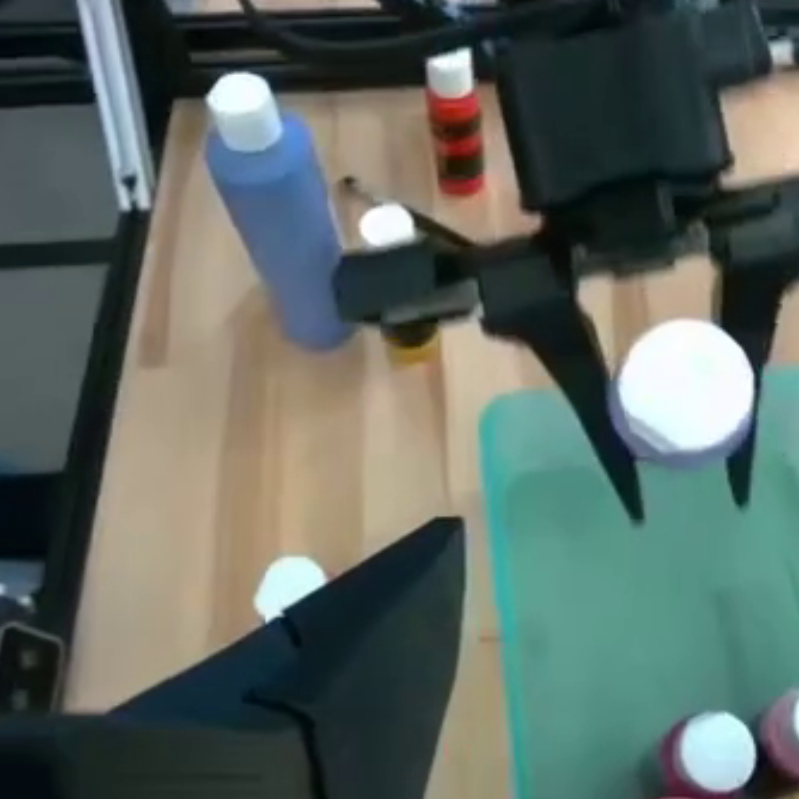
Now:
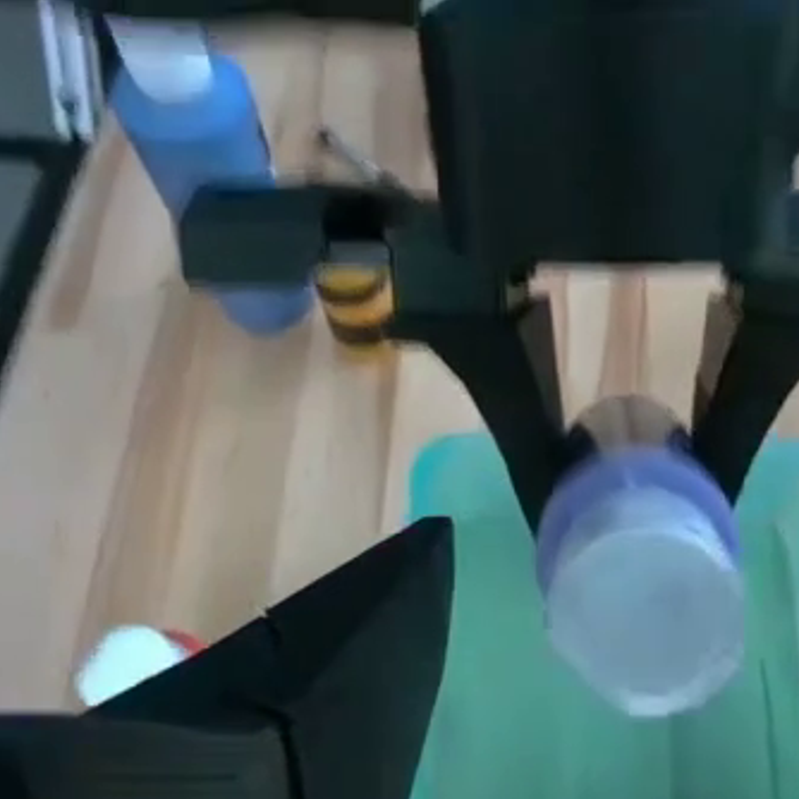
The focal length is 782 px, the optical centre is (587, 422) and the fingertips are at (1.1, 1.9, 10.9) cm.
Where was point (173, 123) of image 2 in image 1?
[253, 170]
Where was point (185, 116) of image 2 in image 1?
[262, 163]
